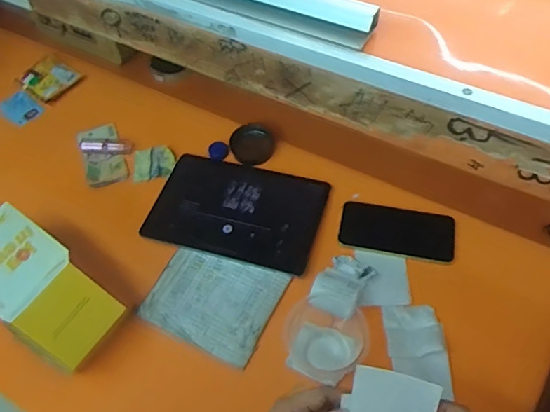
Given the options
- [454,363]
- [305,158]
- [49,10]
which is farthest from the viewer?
[305,158]

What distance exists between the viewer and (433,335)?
1.864 ft

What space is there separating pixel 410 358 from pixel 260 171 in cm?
34.6

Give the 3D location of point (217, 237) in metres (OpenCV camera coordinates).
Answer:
(-0.083, 0.045, 0.663)

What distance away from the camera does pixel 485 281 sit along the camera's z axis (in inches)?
23.55

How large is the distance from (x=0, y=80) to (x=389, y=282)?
2.674 feet

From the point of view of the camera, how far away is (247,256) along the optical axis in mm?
650

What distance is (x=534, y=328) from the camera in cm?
55.3

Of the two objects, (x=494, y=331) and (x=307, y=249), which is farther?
(x=307, y=249)

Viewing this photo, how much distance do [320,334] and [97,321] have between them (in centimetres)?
26.8

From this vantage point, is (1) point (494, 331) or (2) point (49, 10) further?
(1) point (494, 331)

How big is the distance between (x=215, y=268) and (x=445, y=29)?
0.508 metres

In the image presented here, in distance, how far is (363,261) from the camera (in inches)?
24.78

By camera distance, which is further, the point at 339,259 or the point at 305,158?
the point at 305,158

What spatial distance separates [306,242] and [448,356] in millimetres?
230

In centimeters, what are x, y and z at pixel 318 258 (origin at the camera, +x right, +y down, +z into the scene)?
(6.0, 7.2, 63.4)

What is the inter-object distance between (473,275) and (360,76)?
0.370m

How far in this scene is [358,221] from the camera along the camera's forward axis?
2.156 feet

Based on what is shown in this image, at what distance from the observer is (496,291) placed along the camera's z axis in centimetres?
58.7

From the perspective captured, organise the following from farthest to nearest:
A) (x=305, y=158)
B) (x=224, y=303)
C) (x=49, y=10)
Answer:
(x=305, y=158)
(x=224, y=303)
(x=49, y=10)

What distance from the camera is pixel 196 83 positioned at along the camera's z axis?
33.34 inches

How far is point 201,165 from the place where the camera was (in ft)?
2.415

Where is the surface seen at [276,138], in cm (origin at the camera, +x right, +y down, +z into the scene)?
(0.3, -11.0, 74.6)
